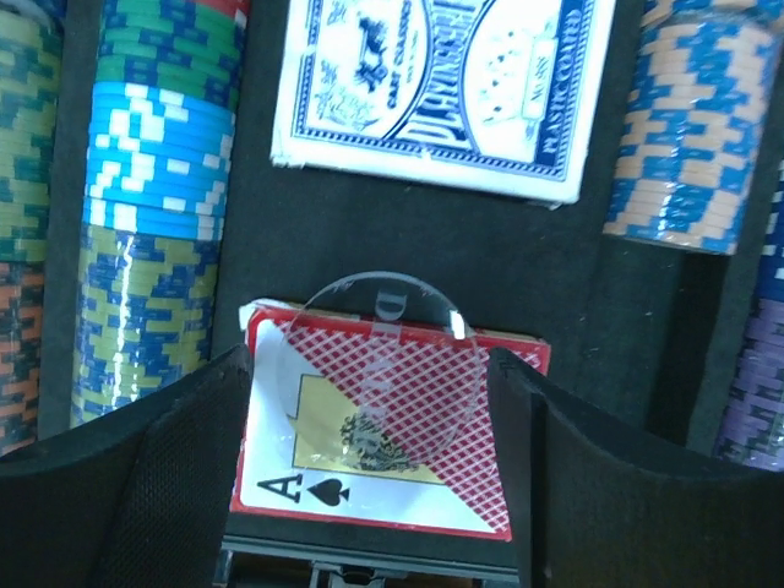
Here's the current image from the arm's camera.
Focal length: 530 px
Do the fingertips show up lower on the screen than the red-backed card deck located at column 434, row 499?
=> no
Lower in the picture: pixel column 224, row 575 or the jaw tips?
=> pixel column 224, row 575
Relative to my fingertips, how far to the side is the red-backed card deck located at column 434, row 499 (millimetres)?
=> 19 mm to the right
